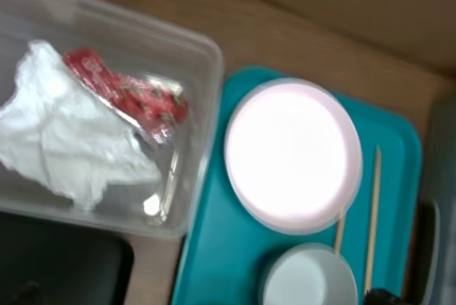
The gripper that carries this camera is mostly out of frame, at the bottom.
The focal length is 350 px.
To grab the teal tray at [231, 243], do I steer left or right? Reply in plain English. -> Measured against the claw, the teal tray lies right.
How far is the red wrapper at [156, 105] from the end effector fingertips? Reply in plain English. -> The Euclidean distance from the gripper fingertips to the red wrapper is 12.1 in.
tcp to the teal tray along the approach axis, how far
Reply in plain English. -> Looking down the gripper's axis, the fingertips are behind the teal tray by 10.7 in.
